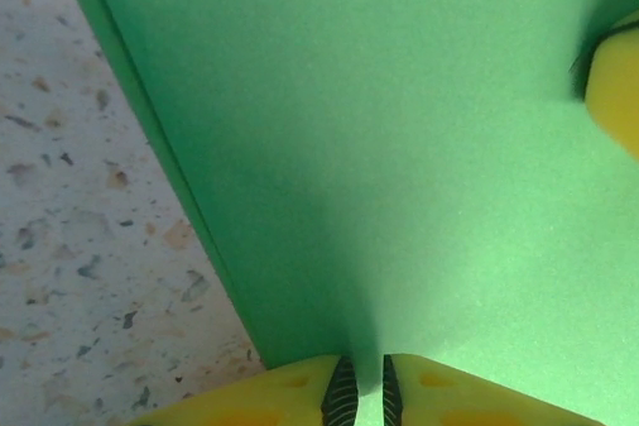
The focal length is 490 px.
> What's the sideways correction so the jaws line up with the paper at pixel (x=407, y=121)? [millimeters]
7 right
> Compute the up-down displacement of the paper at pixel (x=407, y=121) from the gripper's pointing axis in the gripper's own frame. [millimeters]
48 up
